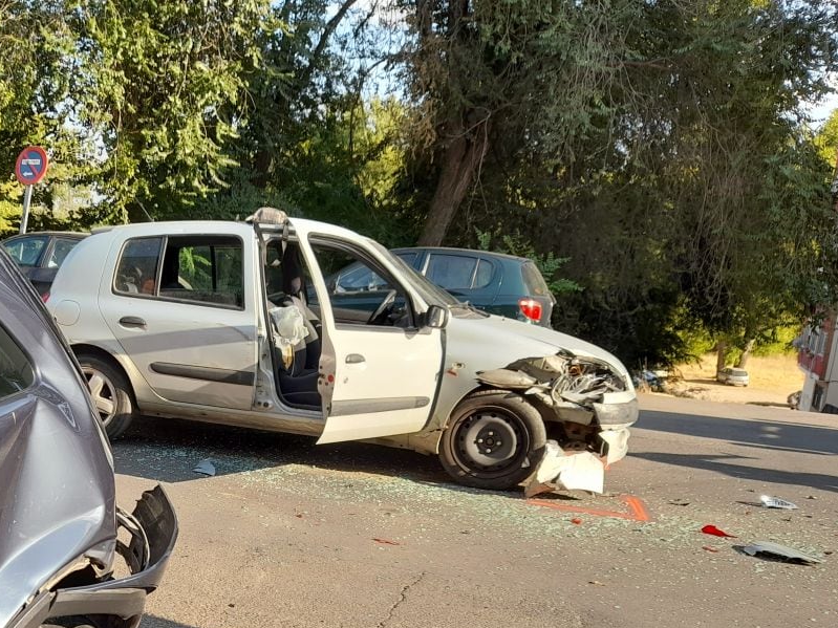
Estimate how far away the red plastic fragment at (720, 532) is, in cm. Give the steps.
Opposite edges: (700, 528), (735, 536)
True size ≈ 24.1 cm
Size in pixels = √((735 − 700)² + (536 − 528)²) = 36 px
Focal length ≈ 940 px
Distance from the camera = focal length × true size / size in pixels = 940 × 24.1 / 36 = 629.3 cm
